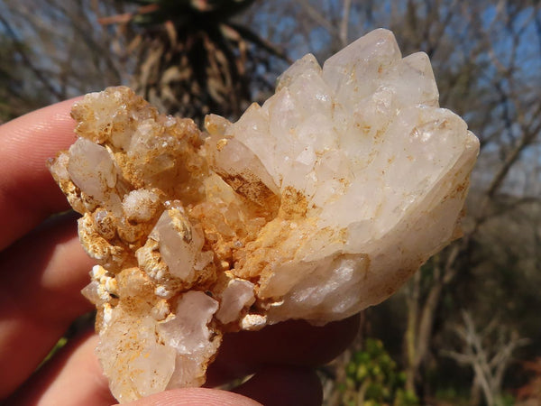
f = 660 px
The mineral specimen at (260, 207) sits 10.6cm from the camera.
